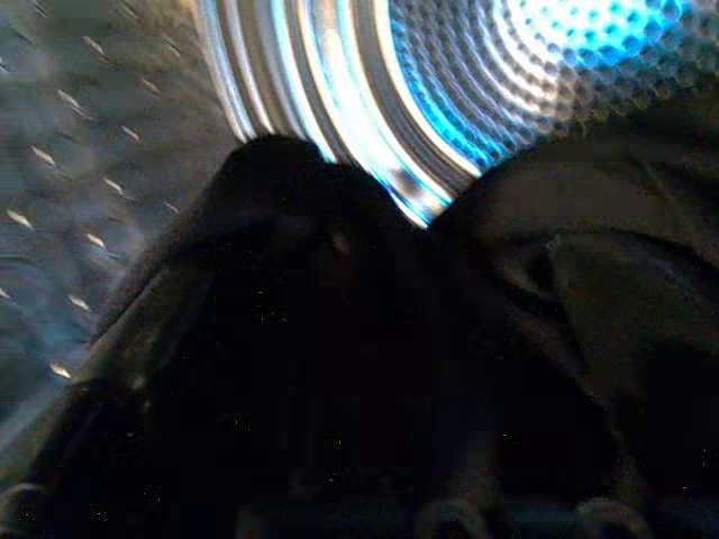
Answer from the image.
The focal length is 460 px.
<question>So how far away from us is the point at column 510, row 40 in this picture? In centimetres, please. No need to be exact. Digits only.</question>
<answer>35</answer>
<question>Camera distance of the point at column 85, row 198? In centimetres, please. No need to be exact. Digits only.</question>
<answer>26</answer>
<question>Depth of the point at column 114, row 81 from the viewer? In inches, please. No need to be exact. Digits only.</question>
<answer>11</answer>
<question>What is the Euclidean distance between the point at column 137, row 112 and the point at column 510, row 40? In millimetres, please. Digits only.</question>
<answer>282</answer>
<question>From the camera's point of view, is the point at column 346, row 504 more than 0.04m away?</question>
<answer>yes</answer>
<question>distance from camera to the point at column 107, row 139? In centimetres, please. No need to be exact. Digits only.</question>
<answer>28</answer>
